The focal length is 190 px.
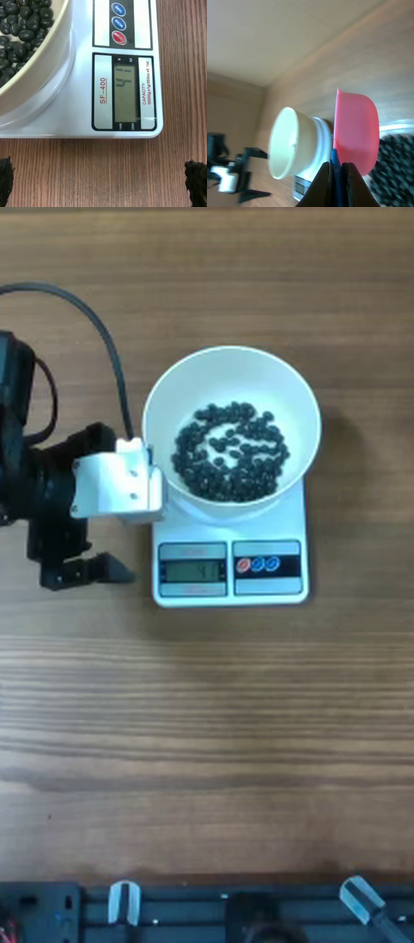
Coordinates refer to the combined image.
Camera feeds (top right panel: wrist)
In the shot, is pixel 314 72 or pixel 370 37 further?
pixel 314 72

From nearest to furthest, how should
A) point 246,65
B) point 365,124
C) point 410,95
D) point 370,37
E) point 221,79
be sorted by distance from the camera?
point 365,124 < point 410,95 < point 370,37 < point 246,65 < point 221,79

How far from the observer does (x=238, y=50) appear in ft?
2.570

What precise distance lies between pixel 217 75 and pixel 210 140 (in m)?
0.666

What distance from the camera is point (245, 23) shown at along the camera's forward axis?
1.959ft

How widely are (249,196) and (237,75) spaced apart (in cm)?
70.9

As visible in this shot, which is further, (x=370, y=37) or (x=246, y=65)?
(x=246, y=65)

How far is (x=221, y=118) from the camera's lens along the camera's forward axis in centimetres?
111.2

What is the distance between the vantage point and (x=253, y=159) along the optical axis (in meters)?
1.099

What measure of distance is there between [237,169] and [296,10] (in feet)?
1.448

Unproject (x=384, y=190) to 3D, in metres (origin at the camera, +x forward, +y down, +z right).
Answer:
(0.223, 0.110, 0.093)

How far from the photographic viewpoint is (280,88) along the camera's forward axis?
3.054 ft

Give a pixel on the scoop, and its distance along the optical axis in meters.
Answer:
(356, 132), 0.126 meters

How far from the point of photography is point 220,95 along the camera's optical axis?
43.97 inches

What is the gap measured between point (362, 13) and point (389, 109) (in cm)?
27.3

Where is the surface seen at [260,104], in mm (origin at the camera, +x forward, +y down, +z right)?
(1202, 9, -296)

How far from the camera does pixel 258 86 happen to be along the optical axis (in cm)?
118.6

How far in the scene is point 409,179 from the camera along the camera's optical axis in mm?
205
